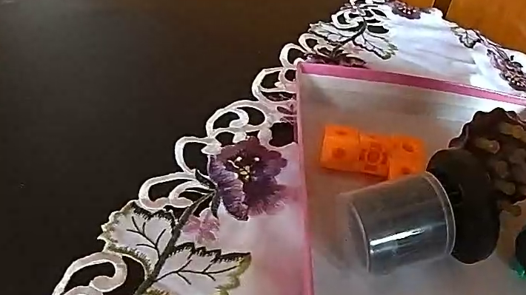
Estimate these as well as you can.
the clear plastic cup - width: 47 mm
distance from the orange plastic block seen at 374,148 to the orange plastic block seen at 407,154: 19 mm
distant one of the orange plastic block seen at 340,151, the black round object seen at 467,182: the orange plastic block
